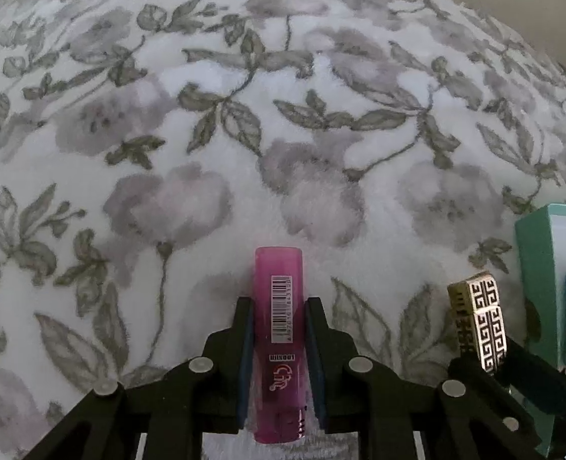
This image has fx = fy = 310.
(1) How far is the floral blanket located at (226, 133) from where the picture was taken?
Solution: Estimated at 0.161 metres.
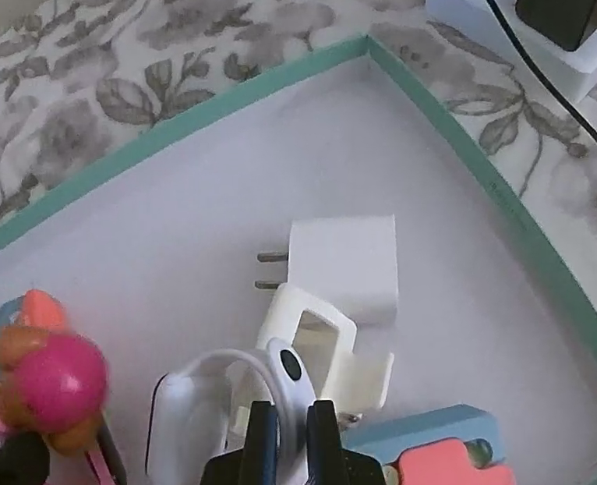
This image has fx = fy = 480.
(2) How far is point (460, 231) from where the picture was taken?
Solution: Estimated at 0.211 metres.
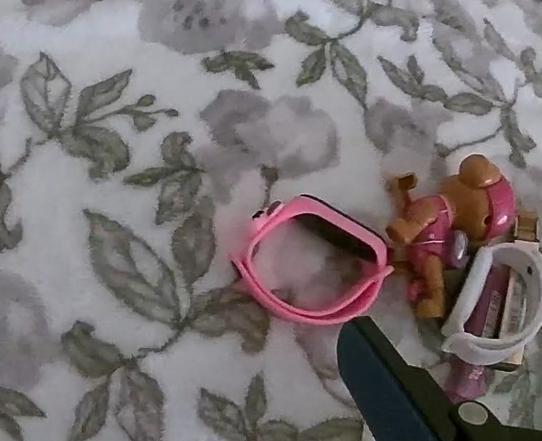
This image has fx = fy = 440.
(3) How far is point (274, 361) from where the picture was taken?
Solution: Estimated at 0.183 metres.
